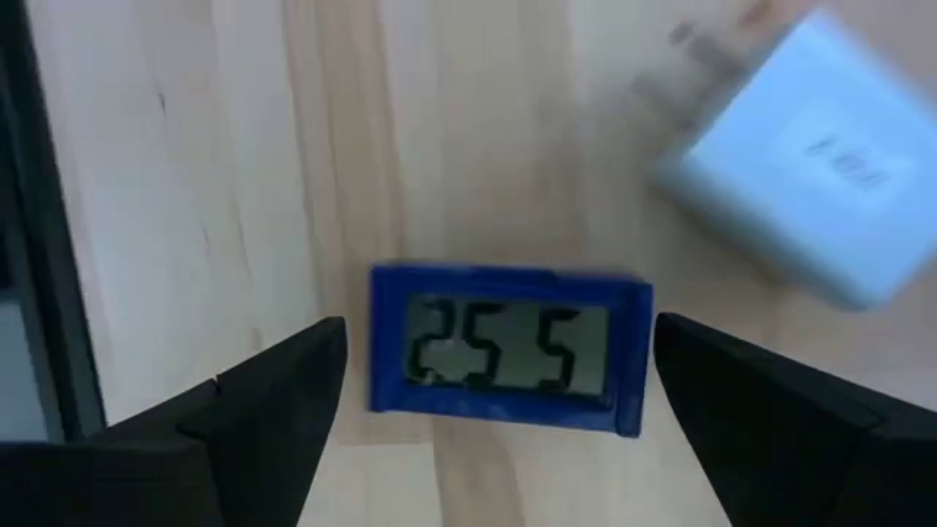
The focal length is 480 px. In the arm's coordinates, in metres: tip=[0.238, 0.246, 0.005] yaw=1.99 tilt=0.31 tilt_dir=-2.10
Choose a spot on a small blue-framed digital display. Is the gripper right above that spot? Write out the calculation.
Small blue-framed digital display: at (507, 349)
Spot straight below the gripper: (511, 339)
Error right in the image ~ -0.001 m
Error up in the image ~ -0.002 m
Image right, in the arm's axes = (cos(yaw), sin(yaw)) = (cos(1.99), sin(1.99)) = (-0.407, 0.913)
Image up, in the arm's axes = (-sin(yaw), cos(yaw)) = (-0.913, -0.407)
Move = error right * image right + error up * image up = -0.001 * (-0.407, 0.913) + (-0.002) * (-0.913, -0.407) = (0.002, 0.000) m
Target = tip + move = (0.238, 0.246) + (0.002, 0.000) = (0.240, 0.246) m
Length of the move = sqrt(0.002**2 + 0.000**2) = 0.002 m
Lined up (within 0.02 m)? 0.002 < 0.02, so yes
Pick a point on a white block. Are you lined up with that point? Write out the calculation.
White block: at (798, 161)
Spot straight below the gripper: (511, 339)
Error right in the image ~ 0.053 m
Error up in the image ~ 0.039 m
Image right, in the arm's axes = (cos(yaw), sin(yaw)) = (cos(1.99), sin(1.99)) = (-0.407, 0.913)
Image up, in the arm's axes = (-sin(yaw), cos(yaw)) = (-0.913, -0.407)
Move = error right * image right + error up * image up = 0.053 * (-0.407, 0.913) + 0.039 * (-0.913, -0.407) = (-0.057, 0.033) m
Target = tip + move = (0.238, 0.246) + (-0.057, 0.033) = (0.181, 0.279) m
Length of the move = sqrt((-0.057)**2 + 0.033**2) = 0.066 m
Lined up (within 0.02 m)? 0.066 >= 0.02, so no
